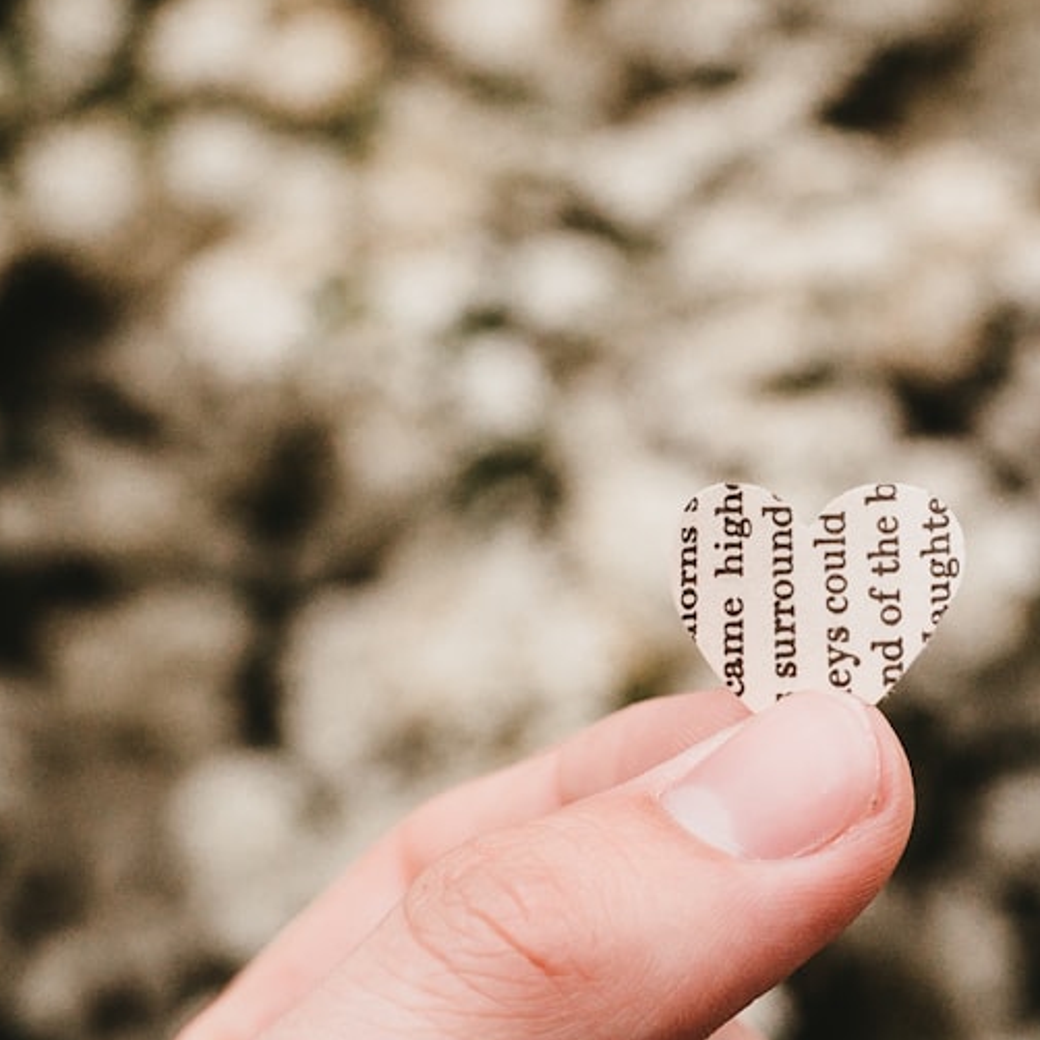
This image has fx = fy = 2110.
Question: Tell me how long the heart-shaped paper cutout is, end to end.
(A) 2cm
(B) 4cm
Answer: (A)

